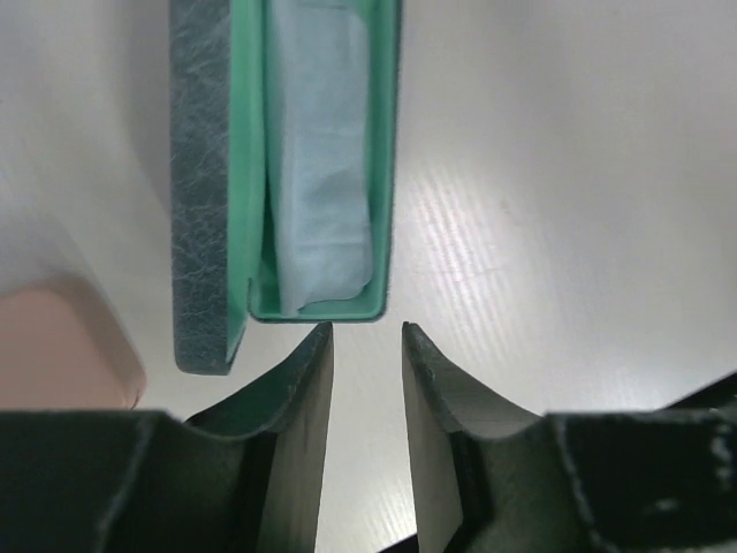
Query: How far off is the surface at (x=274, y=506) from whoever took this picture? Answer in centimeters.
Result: Its depth is about 6.3 centimeters.
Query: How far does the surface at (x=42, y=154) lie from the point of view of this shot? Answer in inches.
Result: That's 7.6 inches.
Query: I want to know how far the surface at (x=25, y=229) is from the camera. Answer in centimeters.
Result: Depth: 19.6 centimeters.
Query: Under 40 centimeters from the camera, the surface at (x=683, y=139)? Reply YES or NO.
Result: YES
